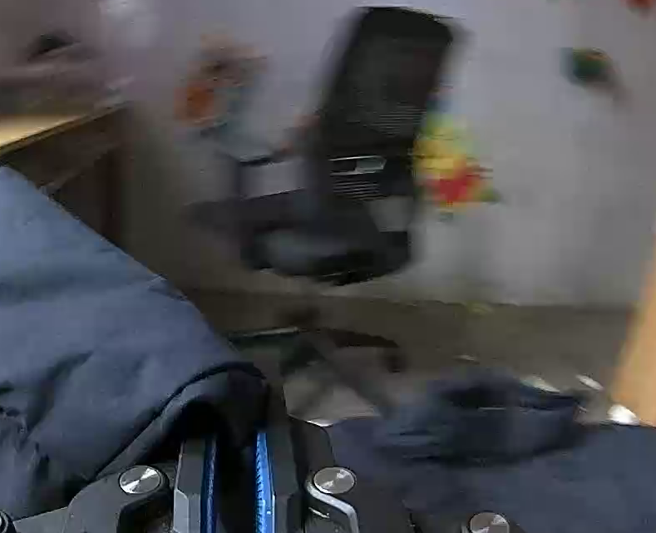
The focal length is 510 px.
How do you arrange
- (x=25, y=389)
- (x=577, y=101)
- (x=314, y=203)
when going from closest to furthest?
(x=25, y=389) < (x=314, y=203) < (x=577, y=101)

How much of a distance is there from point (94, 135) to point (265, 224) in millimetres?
620

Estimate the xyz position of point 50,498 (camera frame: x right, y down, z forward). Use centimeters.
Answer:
(-5.6, 5.0, 8.7)

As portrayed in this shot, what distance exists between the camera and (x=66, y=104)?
115.7 centimetres

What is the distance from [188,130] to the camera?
1697 mm

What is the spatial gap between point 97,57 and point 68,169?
702 mm

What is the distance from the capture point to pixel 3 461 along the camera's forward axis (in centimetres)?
8.7

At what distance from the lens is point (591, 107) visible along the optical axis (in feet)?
6.246

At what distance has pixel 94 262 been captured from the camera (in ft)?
0.397

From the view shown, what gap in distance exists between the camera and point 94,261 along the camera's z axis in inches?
4.78

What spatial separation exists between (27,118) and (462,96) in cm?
150.0

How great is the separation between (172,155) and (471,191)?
45.20 inches

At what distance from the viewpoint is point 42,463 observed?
0.089 m

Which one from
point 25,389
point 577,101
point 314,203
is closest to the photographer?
point 25,389

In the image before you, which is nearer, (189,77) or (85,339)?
(85,339)

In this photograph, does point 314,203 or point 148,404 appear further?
point 314,203

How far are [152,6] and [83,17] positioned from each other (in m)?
0.252

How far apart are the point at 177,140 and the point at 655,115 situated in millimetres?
2130

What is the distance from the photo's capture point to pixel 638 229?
2146 millimetres

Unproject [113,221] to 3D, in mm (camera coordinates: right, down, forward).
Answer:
(-778, -163, 1736)

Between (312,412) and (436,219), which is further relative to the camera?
(436,219)

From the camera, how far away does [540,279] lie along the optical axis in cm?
215.0

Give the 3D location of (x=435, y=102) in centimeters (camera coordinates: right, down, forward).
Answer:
(26.2, -37.7, 113.8)
